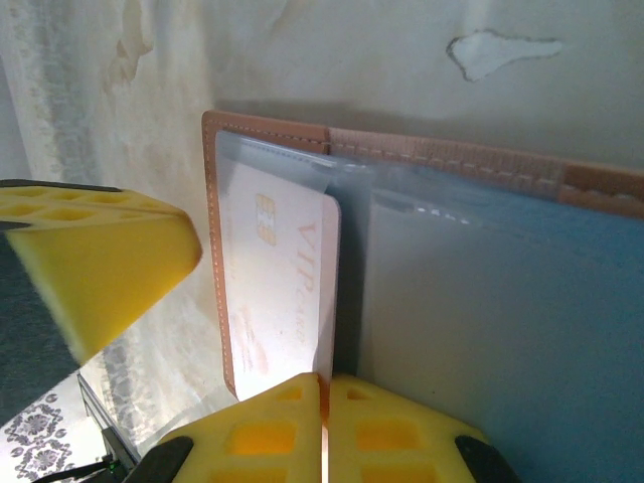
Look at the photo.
Input: Find the depth of pixel (444, 264). Measure in centimeters. Digits only.
Output: 6.7
Input: What's the camera's distance to pixel (103, 387)? Measure in centimeters. Digits only.
Output: 44.0
Input: Depth of pixel (496, 408) from the viewer? Measure in centimeters. Digits only.
Output: 6.6
Input: For this image, determine the depth of pixel (443, 219). Measure in centimeters. Digits only.
Output: 6.6
Input: From this vantage point, how far off is pixel (152, 393)? Measure in centimeters. Digits only.
Output: 26.8
Input: If you measured from the camera, would pixel (19, 281) or pixel (20, 125) be closer?
Output: pixel (19, 281)
Input: How far apart are pixel (444, 264) and pixel (19, 281) in real space, point to point? Measure in centimeters. Digits only.
Output: 8.9
